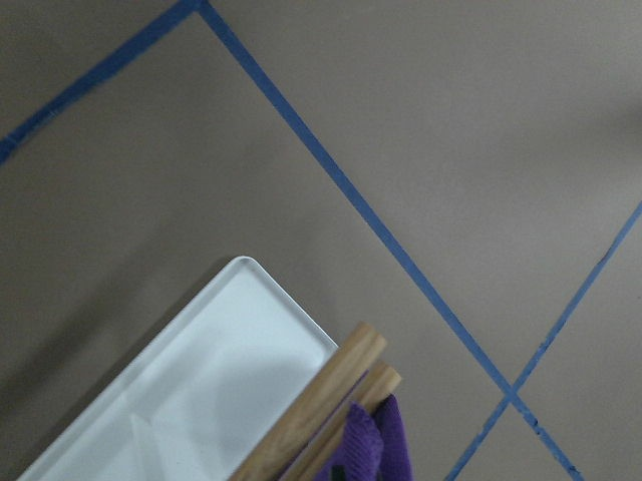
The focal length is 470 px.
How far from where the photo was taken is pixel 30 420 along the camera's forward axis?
0.268 metres

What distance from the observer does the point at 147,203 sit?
0.287 meters

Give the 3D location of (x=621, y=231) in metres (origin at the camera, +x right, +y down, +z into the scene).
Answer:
(0.308, -0.012, 0.478)

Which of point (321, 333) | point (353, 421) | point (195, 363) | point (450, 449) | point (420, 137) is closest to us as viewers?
point (353, 421)

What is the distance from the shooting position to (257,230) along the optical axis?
0.317 meters

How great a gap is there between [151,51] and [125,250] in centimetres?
12.1

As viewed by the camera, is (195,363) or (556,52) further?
(556,52)

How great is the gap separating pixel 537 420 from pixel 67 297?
0.419 metres

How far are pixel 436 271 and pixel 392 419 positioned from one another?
0.206 metres

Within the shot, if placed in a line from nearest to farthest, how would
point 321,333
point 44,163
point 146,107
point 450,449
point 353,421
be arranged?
point 353,421 → point 44,163 → point 146,107 → point 321,333 → point 450,449

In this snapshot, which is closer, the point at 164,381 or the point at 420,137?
the point at 164,381

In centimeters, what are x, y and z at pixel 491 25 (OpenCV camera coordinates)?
(14.1, -18.1, 38.7)

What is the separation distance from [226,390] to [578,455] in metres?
0.385

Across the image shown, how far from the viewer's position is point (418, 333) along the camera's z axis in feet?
1.248

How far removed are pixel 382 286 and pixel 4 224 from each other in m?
0.250

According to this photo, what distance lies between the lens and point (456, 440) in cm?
40.6

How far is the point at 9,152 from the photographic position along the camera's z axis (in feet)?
0.836

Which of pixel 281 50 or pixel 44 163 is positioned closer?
pixel 44 163

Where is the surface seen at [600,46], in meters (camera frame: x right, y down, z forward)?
(0.267, -0.188, 0.444)

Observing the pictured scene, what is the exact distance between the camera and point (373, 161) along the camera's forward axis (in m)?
0.351

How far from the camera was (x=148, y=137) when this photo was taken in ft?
0.933

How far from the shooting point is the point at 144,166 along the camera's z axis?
0.934ft

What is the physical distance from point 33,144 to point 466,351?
0.353 meters
